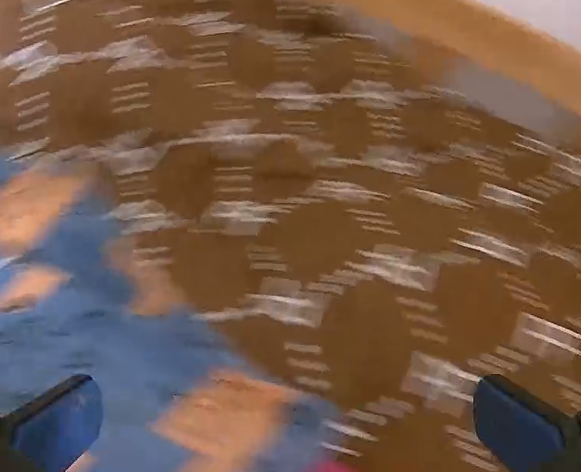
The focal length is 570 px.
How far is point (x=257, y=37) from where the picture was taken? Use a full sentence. The camera is separated from point (x=257, y=37) by 48.6 centimeters.
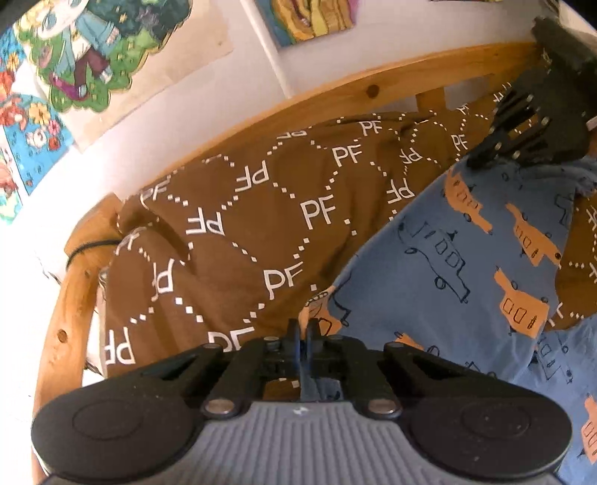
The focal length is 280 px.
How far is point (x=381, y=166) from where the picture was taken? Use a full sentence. The camera is separated from point (x=381, y=166) by 27.1 centimeters.
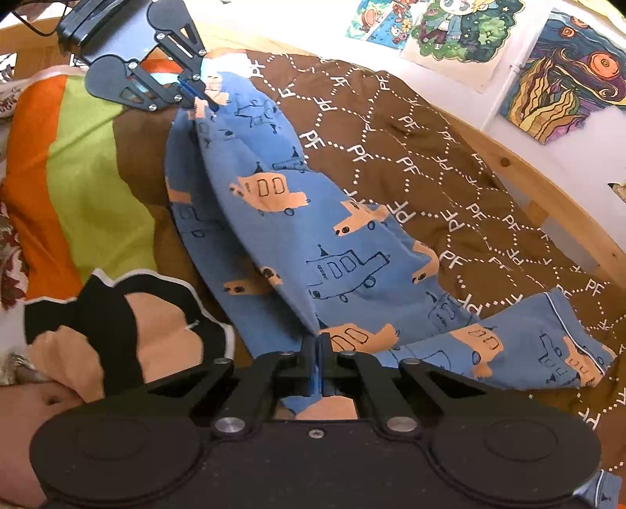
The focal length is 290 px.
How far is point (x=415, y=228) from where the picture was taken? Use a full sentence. The camera is separated from point (x=415, y=228) by 36.1 centimeters.
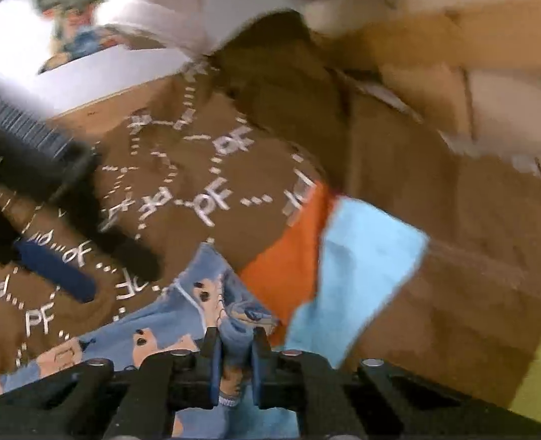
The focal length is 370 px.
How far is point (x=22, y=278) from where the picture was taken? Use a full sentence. The camera is separated from point (x=22, y=278) by 30.9 centimeters.
